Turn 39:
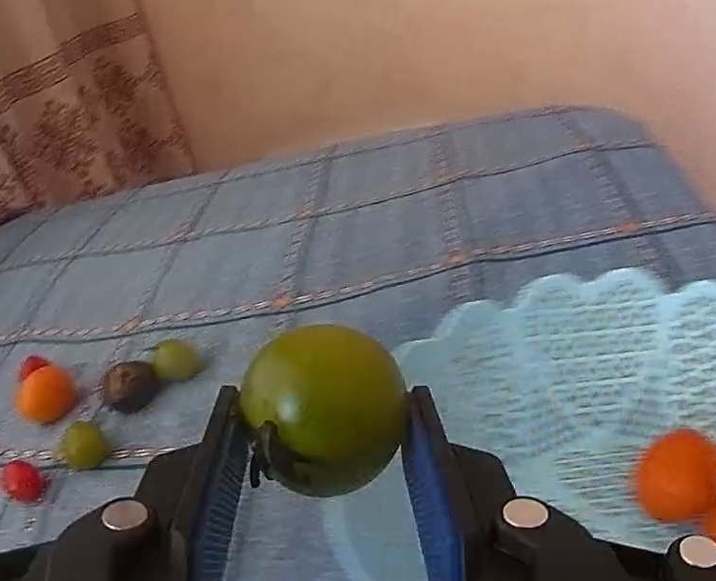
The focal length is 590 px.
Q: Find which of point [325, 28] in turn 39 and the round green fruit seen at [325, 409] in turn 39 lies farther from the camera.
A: point [325, 28] in turn 39
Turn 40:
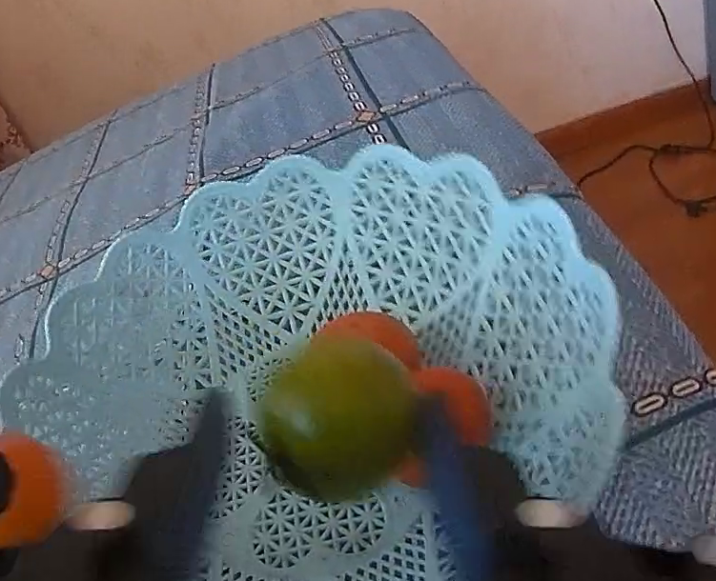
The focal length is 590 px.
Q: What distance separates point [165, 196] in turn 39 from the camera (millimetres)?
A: 645 mm
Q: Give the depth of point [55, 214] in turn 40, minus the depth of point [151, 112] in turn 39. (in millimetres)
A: -773 mm
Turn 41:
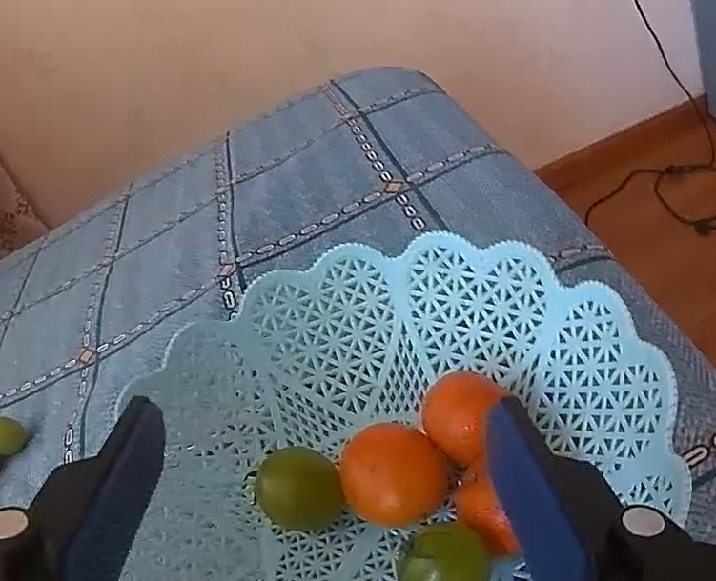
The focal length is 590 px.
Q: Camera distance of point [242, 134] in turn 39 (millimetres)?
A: 1296 mm
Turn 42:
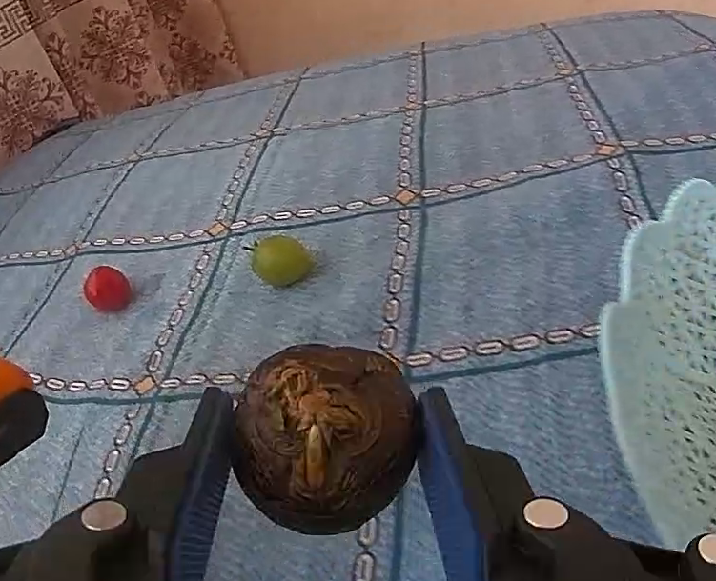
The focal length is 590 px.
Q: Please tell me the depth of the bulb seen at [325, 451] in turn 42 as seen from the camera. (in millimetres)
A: 103 mm
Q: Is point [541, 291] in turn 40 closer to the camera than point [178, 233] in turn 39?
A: yes
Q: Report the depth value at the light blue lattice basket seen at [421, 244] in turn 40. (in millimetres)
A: 234 mm
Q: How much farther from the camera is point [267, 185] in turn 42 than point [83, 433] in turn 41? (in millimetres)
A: 70 mm
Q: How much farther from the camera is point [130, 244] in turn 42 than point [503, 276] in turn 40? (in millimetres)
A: 183 mm
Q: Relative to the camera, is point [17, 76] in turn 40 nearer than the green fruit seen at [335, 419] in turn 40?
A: no
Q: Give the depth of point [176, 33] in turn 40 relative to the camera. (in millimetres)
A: 1108 mm
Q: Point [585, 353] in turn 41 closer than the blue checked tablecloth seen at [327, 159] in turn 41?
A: yes
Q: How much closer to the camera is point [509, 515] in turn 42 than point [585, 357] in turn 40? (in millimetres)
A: 79 mm
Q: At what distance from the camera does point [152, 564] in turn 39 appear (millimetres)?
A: 72 mm
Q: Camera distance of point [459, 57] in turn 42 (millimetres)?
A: 499 mm
